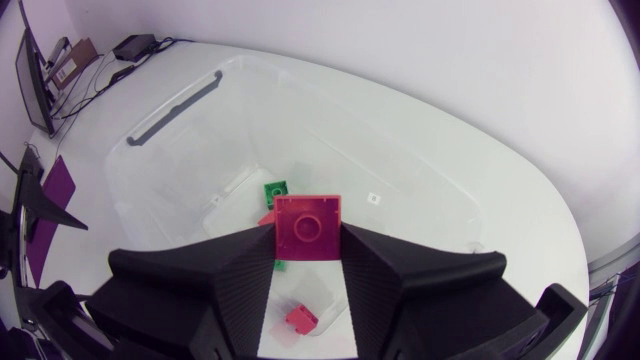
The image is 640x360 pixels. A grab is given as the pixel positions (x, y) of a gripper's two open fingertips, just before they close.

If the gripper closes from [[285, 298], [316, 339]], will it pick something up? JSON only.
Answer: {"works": true}

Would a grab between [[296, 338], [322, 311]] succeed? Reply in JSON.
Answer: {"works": true}

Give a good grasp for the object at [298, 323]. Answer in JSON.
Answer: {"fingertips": [[287, 330], [317, 305]]}

